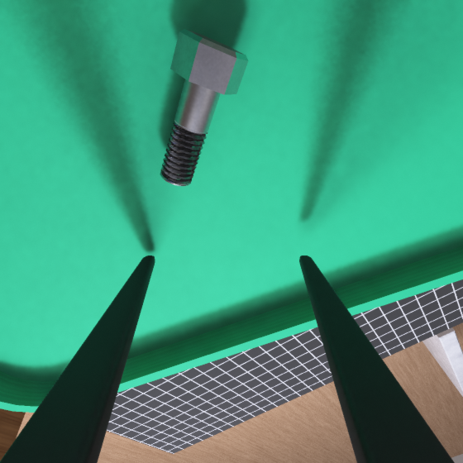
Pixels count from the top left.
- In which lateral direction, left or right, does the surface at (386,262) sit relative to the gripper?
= right
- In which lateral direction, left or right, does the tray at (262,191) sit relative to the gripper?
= right
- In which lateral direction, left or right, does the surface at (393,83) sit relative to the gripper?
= right
